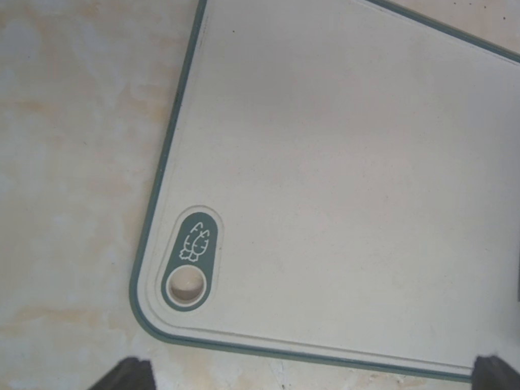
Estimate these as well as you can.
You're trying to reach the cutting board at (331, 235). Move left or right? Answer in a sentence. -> For alignment with the cutting board, the direction of travel is right.
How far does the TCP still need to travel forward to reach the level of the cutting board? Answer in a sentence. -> Projected onto the approach axis, the distance from the fingertips to the cutting board comes to 15.5 centimeters.
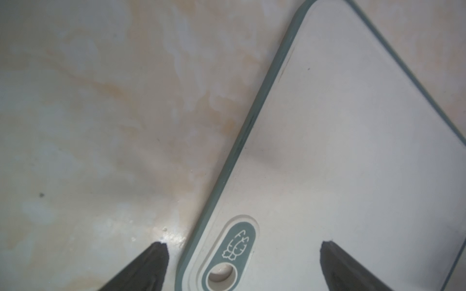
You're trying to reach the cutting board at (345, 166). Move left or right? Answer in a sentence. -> For alignment with the cutting board, the direction of travel is right.
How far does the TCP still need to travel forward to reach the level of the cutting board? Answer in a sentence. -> Projected onto the approach axis, the distance from the fingertips to the cutting board comes to 7.9 centimeters.
